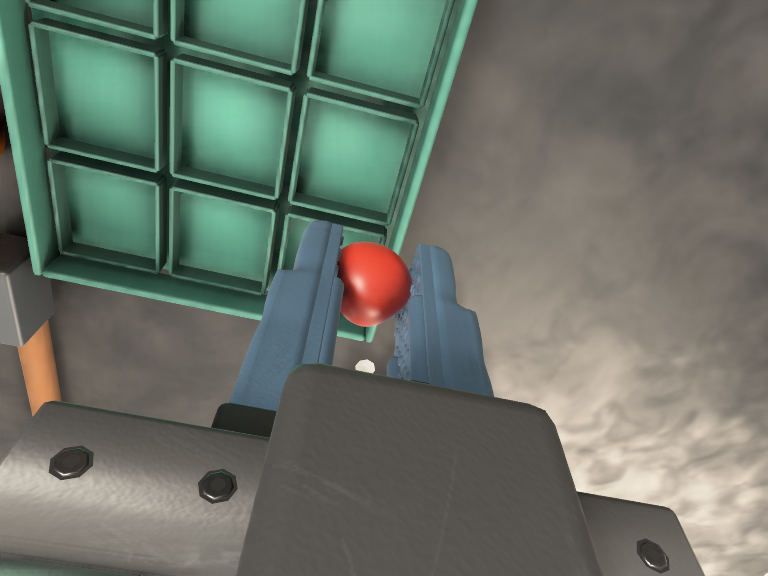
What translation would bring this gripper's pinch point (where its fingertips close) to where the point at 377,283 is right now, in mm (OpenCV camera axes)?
(2, 4, -22)

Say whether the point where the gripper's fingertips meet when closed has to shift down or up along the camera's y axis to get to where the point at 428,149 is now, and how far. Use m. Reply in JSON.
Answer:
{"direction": "up", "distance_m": 0.048}

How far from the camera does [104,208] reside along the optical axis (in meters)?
0.24

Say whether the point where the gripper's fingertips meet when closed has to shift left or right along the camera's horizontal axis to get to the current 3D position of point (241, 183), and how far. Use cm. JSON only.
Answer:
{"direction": "left", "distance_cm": 5.9}

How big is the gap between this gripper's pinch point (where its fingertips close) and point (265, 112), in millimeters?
98

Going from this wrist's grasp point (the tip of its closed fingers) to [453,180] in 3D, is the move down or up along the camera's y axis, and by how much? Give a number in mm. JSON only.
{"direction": "up", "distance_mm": 44}

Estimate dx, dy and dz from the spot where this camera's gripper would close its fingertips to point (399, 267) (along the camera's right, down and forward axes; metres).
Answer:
(0.008, -0.001, -0.017)

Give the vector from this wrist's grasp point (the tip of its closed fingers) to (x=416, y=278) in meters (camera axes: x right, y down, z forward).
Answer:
(0.013, 0.003, -0.020)

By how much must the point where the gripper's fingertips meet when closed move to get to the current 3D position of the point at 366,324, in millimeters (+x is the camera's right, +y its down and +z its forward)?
(-1, 16, -14)

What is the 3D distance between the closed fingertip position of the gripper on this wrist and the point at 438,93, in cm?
7.4

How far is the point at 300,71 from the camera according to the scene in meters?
0.20

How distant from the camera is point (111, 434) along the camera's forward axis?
6.7 cm

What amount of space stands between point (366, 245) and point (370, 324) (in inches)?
0.88

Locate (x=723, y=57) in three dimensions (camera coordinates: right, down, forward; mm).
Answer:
(135, -91, 201)

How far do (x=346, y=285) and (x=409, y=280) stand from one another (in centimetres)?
1.9

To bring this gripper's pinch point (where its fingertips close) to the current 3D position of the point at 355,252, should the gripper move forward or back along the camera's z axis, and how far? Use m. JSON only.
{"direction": "back", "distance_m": 0.019}

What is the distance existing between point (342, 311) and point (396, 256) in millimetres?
22

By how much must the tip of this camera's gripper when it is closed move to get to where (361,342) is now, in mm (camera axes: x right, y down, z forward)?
(-9, 36, 131)

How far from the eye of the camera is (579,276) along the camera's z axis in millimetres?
261

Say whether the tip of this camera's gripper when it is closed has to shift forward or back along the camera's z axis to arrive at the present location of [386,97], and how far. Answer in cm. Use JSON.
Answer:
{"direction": "forward", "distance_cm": 3.8}
